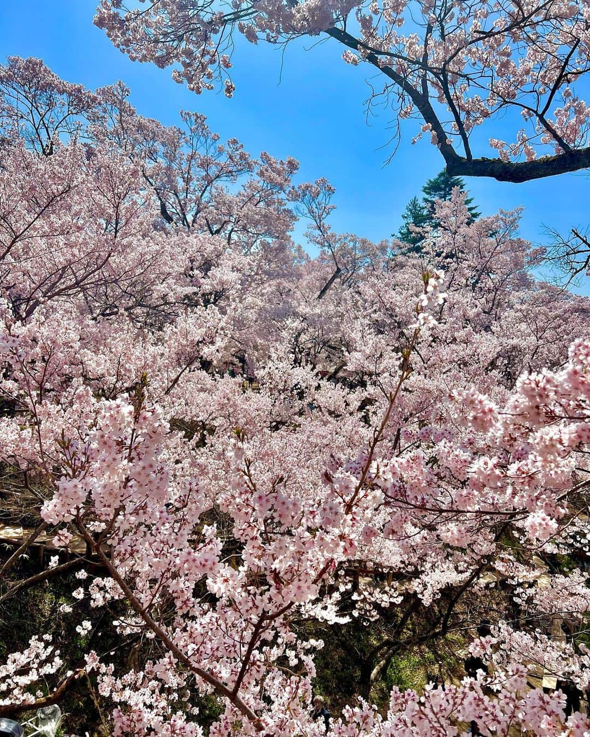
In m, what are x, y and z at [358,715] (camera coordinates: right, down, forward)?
(0.56, 3.09, 3.31)

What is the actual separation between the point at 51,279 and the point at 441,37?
25.6 feet

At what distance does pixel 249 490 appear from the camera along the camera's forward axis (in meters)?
2.34

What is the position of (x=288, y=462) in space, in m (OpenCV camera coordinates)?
(-0.13, 1.89, 7.52)

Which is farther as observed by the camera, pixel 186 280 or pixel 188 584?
pixel 186 280

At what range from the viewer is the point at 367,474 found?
2570 millimetres

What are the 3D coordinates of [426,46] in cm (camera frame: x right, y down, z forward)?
(124, -305, 352)

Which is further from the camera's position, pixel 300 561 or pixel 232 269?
pixel 232 269

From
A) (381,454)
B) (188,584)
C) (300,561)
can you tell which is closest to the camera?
(300,561)

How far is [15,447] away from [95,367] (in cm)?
233

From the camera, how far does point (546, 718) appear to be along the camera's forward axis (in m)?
2.40

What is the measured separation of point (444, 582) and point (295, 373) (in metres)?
6.08

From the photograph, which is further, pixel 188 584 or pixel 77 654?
pixel 77 654

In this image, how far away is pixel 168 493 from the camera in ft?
7.88

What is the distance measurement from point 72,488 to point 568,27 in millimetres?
6540

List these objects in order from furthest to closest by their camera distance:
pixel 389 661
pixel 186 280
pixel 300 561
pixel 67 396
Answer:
pixel 186 280, pixel 389 661, pixel 67 396, pixel 300 561

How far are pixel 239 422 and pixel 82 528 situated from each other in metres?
6.25

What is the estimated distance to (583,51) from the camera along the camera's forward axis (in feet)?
12.6

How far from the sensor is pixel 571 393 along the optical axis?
191 cm

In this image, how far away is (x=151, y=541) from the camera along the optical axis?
269 centimetres

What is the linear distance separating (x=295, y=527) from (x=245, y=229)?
19.3 meters

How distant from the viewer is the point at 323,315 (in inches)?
714

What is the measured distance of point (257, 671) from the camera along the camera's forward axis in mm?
2865
